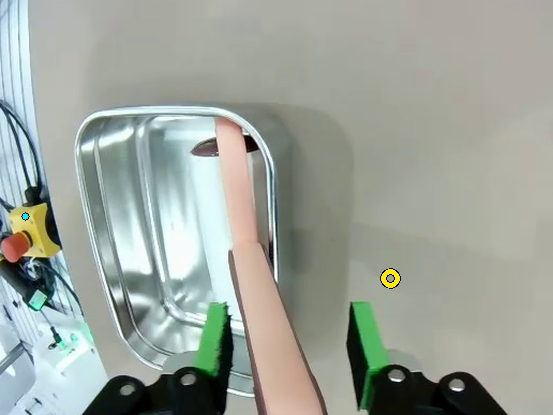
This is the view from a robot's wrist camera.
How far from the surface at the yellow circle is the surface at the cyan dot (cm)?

Around 52.3cm, point to point.

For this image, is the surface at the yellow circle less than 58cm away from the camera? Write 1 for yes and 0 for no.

1

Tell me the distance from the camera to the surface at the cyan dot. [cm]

49.9cm.

